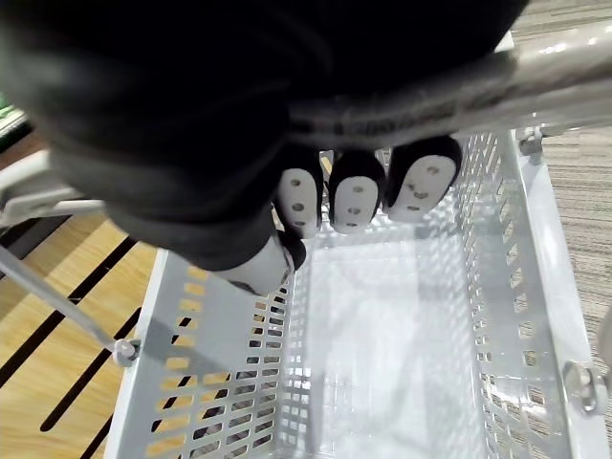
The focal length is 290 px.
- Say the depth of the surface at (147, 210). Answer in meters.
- Somewhere near 0.060 meters.
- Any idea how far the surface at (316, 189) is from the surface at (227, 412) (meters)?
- Approximately 0.253 meters.
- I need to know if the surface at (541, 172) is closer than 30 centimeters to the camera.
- Yep.
